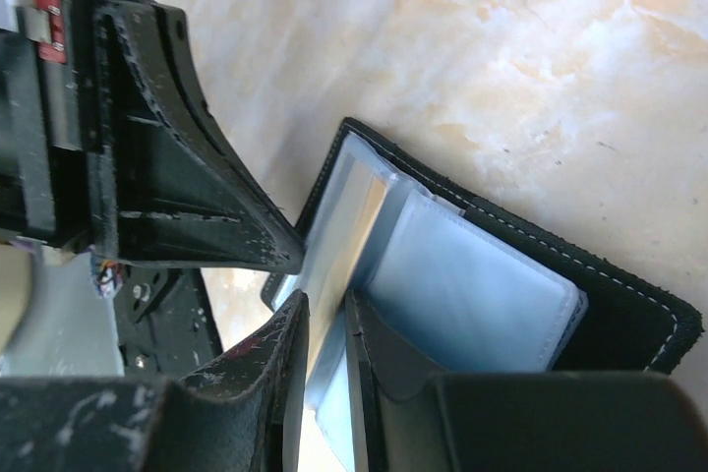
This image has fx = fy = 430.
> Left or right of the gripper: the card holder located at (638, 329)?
Right.
